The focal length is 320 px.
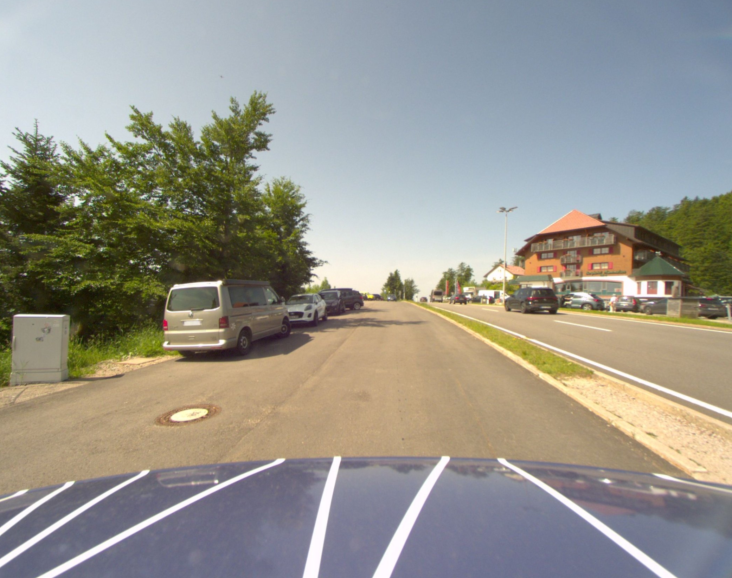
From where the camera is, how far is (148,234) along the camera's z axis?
1024 centimetres

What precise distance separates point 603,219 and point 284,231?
6767cm

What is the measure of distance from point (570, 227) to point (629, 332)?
213 ft

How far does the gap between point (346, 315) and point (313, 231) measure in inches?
251

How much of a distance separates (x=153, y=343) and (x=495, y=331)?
11607 millimetres

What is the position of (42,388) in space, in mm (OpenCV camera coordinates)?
(-6216, 1910, 5525)

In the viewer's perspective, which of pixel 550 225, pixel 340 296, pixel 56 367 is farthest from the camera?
pixel 550 225

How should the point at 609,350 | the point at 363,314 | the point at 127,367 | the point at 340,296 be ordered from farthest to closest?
the point at 340,296, the point at 363,314, the point at 609,350, the point at 127,367

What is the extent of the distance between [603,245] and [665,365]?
70.2m

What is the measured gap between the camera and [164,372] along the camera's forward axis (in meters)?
6.90

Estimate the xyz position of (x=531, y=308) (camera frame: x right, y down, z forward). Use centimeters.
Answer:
(943, 118, 1953)

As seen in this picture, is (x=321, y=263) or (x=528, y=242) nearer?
(x=321, y=263)

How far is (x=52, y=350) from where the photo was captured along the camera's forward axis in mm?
5604

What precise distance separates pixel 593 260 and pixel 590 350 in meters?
68.8

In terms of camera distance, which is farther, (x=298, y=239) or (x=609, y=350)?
(x=298, y=239)

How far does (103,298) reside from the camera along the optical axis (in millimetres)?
11508

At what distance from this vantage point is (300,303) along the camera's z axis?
1584 centimetres

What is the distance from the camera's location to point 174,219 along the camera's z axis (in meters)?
11.0

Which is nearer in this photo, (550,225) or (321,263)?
(321,263)

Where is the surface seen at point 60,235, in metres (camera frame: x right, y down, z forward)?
(-10.82, -1.87, 10.38)

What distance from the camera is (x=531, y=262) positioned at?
74.9 meters

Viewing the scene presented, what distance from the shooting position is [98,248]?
11826mm

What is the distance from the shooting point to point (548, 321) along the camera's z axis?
1607cm
